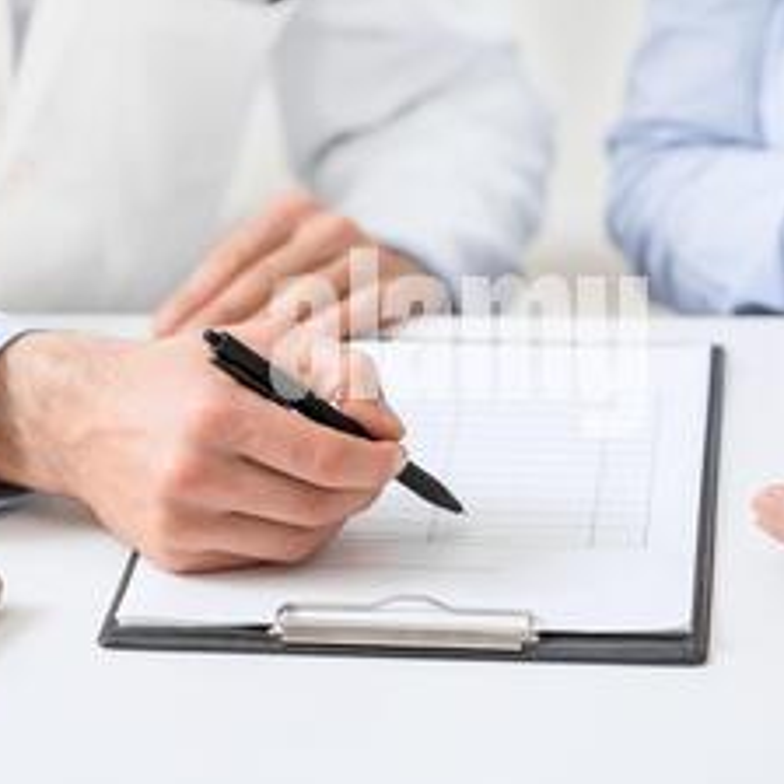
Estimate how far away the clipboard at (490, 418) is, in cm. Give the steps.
Edge pixels: (124, 566), (711, 582)
Real span ≈ 25.1 cm
Span in the image = √((711 − 124)² + (582 − 566)²) = 587 px
Focal length ≈ 2230 px
Depth = focal length × real span ÷ span in the image = 2230 × 25.1 ÷ 587 = 95.4 cm
